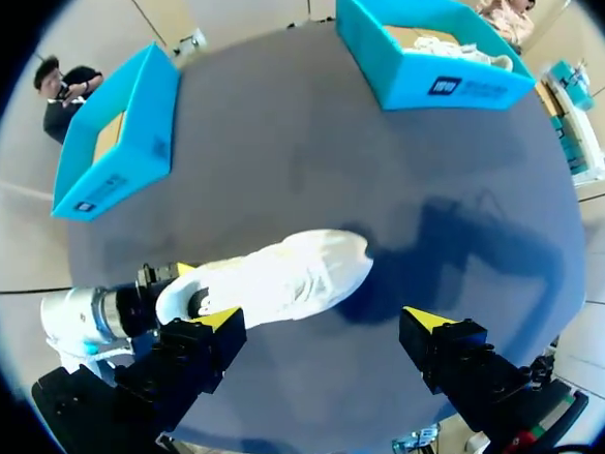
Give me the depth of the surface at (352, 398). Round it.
28 centimeters.
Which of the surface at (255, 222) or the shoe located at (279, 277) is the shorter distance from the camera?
The shoe located at (279, 277) is the nearer one.
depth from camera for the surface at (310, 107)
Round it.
34 centimeters from the camera.
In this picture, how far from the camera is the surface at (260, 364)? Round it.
Close to 30 centimeters.
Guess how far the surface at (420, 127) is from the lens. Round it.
It's roughly 32 centimeters from the lens.
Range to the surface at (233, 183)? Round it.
I'd estimate 34 centimeters.
